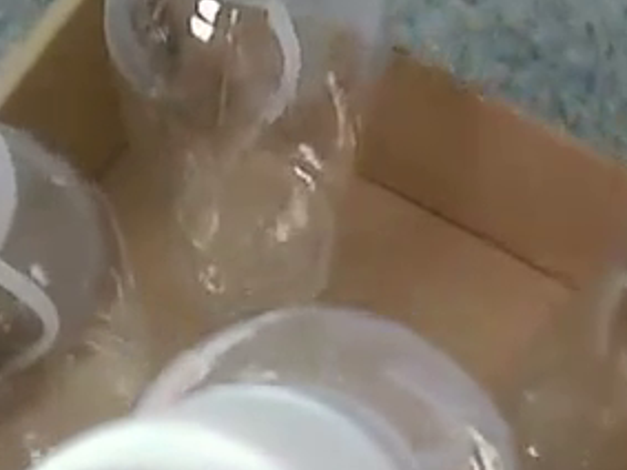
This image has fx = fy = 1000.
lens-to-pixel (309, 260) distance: 21.8 cm
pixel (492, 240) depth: 24.9 cm
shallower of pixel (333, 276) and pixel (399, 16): pixel (333, 276)
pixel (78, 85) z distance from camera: 22.9 cm
